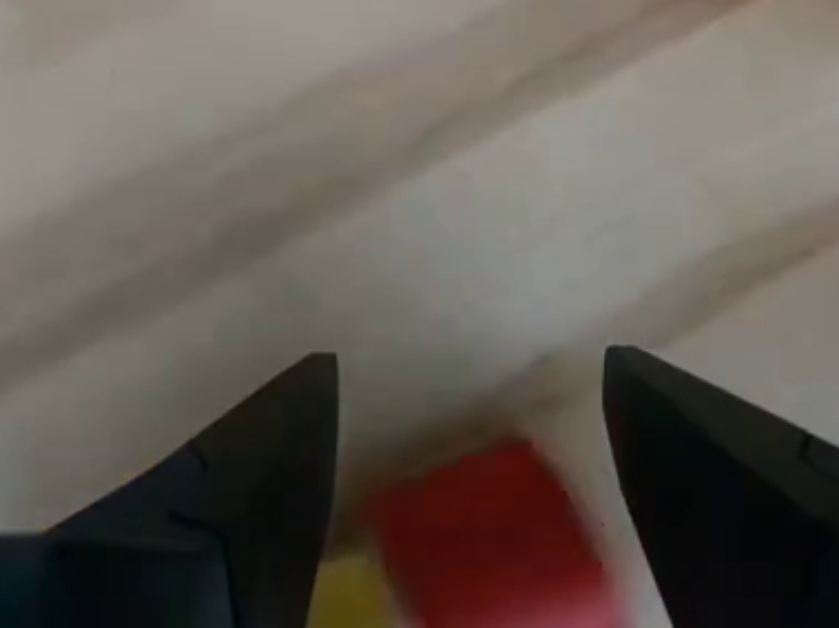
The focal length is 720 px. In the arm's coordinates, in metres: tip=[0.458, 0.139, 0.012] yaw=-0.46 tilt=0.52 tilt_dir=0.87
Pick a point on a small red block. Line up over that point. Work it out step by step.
Small red block: pixel (483, 529)
Spot straight below the gripper: (447, 378)
Offset right in the image ~ 0.002 m
Offset up in the image ~ -0.020 m
Image right, in the arm's axes = (cos(yaw), sin(yaw)) = (cos(-0.46), sin(-0.46)) = (0.896, -0.444)
Image up, in the arm's axes = (-sin(yaw), cos(yaw)) = (0.444, 0.896)
Move = offset right * image right + offset up * image up = 0.002 * (0.896, -0.444) + (-0.020) * (0.444, 0.896) = (-0.007, -0.019) m
Target = tip + move = (0.458, 0.139) + (-0.007, -0.019) = (0.451, 0.120) m
Distance to move = sqrt((-0.007)**2 + (-0.019)**2) = 0.02025 m
Already lined up (within 0.02 m)? 0.02025 >= 0.02, so no
